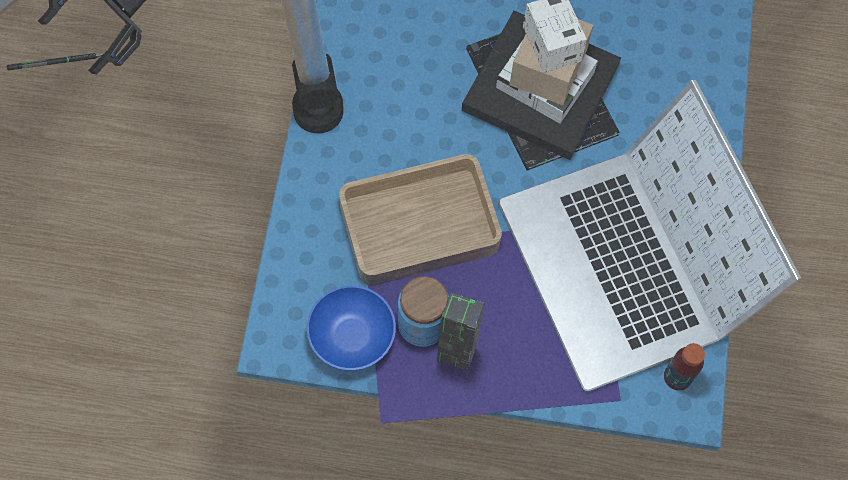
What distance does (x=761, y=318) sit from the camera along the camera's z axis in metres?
2.996

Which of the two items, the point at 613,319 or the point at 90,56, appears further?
the point at 613,319

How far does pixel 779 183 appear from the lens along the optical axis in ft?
10.237

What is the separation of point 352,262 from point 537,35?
43.7cm

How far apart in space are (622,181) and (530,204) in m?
0.149

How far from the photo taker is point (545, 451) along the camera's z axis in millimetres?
2873

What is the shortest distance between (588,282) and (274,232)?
0.482 metres

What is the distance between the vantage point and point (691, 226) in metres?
2.016

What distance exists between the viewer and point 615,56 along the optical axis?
215.6 cm

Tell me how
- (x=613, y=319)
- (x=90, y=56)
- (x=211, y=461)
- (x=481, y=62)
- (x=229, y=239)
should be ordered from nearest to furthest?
(x=90, y=56)
(x=613, y=319)
(x=481, y=62)
(x=211, y=461)
(x=229, y=239)

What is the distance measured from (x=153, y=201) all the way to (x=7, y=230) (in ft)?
1.075

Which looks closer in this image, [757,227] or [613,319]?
[757,227]

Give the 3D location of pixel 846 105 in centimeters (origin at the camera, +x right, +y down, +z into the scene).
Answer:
(99.6, -31.7, 320.0)

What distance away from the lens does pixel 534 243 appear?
81.15 inches

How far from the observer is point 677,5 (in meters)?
2.240

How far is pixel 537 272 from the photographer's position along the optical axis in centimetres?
204.4

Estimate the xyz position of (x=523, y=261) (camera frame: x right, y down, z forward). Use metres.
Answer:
(0.151, 0.033, 2.060)
